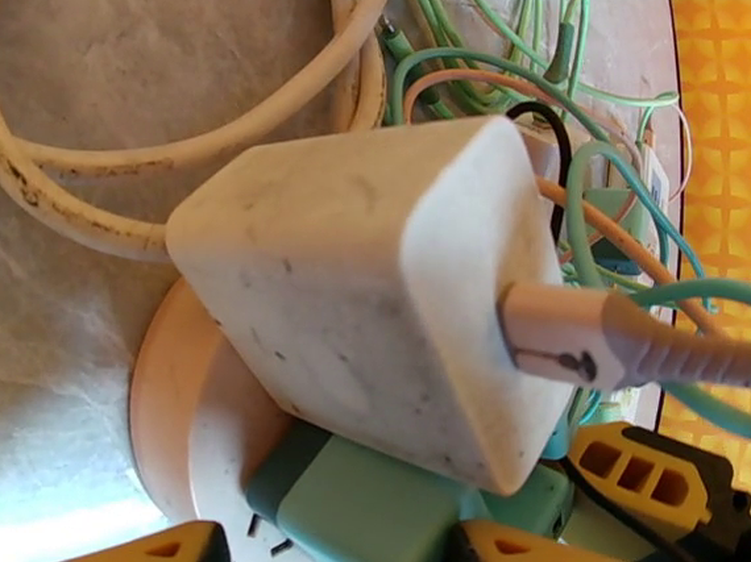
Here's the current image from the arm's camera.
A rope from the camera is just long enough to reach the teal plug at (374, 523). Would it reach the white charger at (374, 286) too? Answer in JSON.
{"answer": "yes"}
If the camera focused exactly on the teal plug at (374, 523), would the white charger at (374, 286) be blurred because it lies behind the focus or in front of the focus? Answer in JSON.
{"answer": "in front of the focus"}
